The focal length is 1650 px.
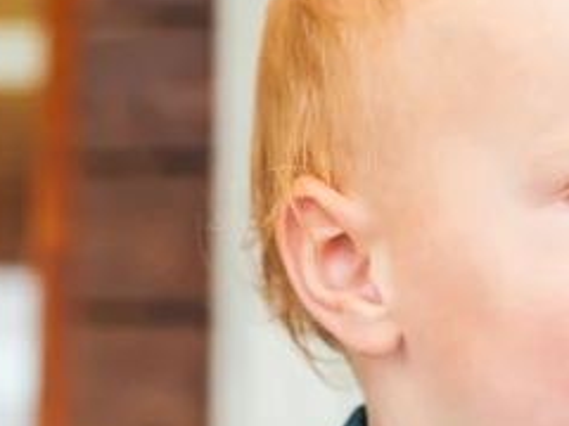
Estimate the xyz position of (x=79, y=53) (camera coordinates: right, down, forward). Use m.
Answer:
(-0.30, -0.24, 2.42)

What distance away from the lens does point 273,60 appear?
1.12 m

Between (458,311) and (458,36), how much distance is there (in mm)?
164

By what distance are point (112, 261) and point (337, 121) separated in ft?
4.60

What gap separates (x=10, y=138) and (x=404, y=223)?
194 cm

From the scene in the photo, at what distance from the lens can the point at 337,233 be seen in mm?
1047

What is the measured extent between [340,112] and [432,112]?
8 centimetres

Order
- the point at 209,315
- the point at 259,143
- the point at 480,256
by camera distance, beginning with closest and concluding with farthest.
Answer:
the point at 480,256 → the point at 259,143 → the point at 209,315

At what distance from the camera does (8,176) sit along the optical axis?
2875 mm

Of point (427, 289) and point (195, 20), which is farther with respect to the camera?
point (195, 20)

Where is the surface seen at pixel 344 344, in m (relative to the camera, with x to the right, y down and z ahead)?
(0.04, 0.08, 1.06)

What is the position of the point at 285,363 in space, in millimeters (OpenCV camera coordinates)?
(2, 204, 2237)

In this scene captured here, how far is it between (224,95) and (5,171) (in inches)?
27.6

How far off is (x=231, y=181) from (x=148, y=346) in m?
0.28

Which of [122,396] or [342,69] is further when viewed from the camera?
[122,396]

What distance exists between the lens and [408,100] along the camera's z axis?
3.27ft

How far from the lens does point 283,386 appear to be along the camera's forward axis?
7.32 feet

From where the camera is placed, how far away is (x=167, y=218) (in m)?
2.41

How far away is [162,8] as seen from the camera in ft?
7.91

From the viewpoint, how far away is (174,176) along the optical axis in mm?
2405

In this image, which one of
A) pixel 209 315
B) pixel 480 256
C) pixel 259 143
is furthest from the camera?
pixel 209 315

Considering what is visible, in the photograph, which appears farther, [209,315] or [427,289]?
[209,315]

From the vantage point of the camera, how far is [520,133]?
0.96 m
